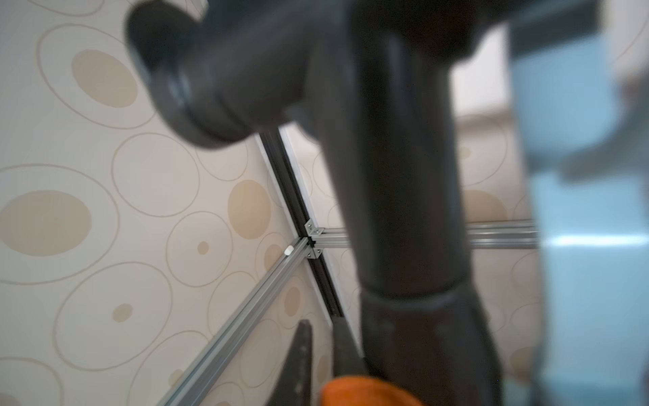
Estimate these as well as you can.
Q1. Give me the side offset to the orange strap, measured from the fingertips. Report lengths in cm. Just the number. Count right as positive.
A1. 0.7

